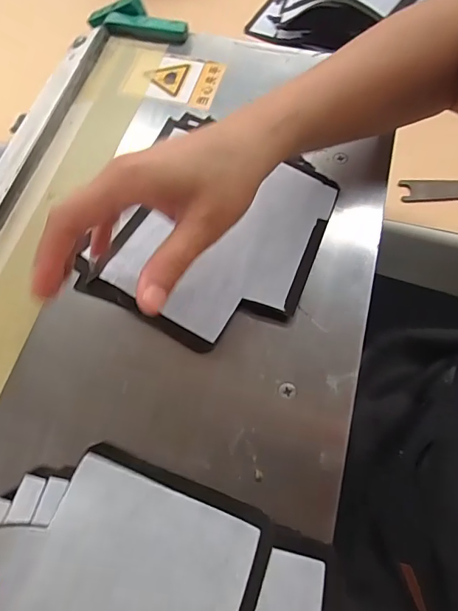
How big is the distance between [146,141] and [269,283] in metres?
0.172

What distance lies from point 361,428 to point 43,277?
0.388 meters

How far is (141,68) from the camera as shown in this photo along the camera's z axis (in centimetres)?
41.1

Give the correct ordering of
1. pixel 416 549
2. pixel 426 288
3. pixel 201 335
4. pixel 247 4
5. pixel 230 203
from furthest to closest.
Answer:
1. pixel 247 4
2. pixel 426 288
3. pixel 416 549
4. pixel 201 335
5. pixel 230 203

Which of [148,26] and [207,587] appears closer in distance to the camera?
[207,587]

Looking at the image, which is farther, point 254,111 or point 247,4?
point 247,4

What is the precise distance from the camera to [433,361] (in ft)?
1.667

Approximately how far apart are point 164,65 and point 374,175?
21.9 cm

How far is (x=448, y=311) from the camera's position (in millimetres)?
527

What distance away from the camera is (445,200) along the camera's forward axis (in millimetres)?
489

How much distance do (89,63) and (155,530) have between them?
393 millimetres

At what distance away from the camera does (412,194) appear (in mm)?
492

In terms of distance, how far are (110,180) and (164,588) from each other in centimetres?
21.0

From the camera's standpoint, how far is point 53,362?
30.3cm

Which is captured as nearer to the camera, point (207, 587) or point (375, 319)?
point (207, 587)

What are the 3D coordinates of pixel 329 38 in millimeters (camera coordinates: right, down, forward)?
(132, -354, 581)

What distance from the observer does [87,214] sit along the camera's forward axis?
0.760 feet

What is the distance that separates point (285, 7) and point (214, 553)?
670 mm

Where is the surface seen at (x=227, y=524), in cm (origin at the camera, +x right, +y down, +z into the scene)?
(-0.1, 12.0, 25.8)

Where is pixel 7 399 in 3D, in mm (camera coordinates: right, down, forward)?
(-140, 58, 291)

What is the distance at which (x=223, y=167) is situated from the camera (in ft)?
0.760

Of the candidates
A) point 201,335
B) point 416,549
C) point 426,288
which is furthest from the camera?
point 426,288

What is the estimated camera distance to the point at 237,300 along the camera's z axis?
1.018 feet
